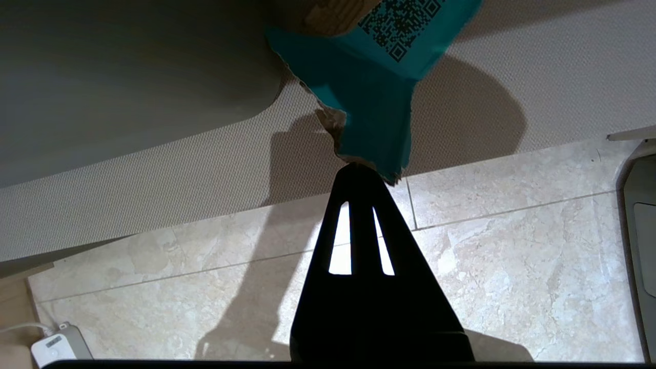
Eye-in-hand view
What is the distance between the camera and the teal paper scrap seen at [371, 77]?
~0.171 metres.
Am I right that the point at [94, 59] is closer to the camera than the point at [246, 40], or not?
Yes.
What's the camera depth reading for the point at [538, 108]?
~0.192 metres.
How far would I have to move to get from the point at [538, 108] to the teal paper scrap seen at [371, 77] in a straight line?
~0.103 metres.
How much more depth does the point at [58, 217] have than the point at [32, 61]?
~0.146 metres.
